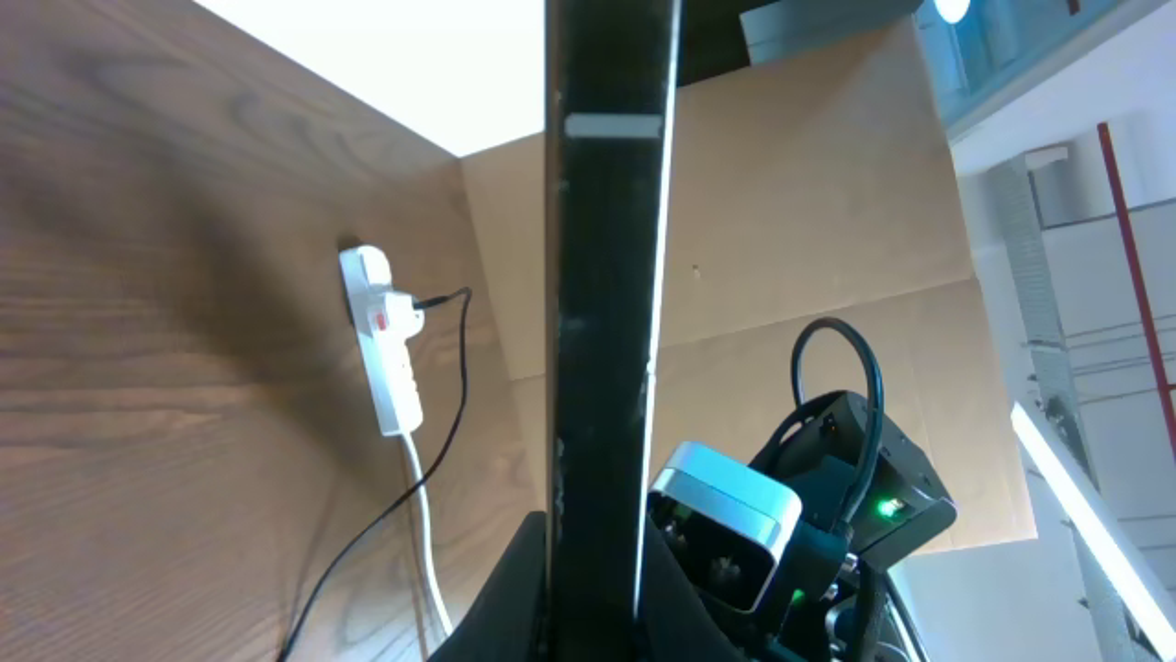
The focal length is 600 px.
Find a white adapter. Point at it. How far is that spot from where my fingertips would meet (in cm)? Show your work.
Where the fingertips would meet: pixel (586, 543), depth ≈ 9.5 cm
White adapter: pixel (386, 319), depth ≈ 61.7 cm
Forward = object depth - fingertip depth = 61.7 - 9.5 = 52.2 cm
Right of the fingertips ≈ -21.2 cm
Down from the fingertips ≈ -4.7 cm
Straight-line distance = √(forward² + right² + down²) = √(52.2² + (-21.2)² + (-4.7)²) = 56.5 cm
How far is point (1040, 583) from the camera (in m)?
3.25
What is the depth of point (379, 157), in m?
0.78
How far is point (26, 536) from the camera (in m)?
0.30
